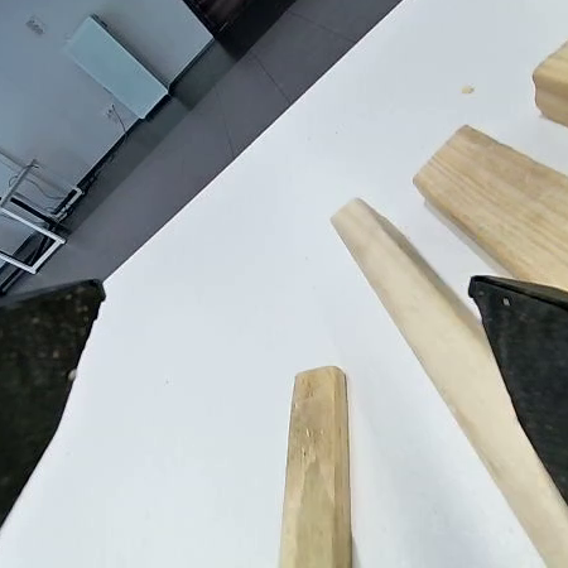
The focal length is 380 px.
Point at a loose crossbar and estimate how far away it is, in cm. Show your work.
Pixel: (318, 468)
Edges: (285, 467), (349, 467)
Size in pixels = 349 - 285 = 64 px
Actual size ≈ 2.6 cm
Distance from the camera = focal length · actual size / size in pixels = 380 · 2.6 / 64 = 15.4 cm
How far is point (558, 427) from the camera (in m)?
0.067
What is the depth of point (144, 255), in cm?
41.8
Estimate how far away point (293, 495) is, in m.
0.148
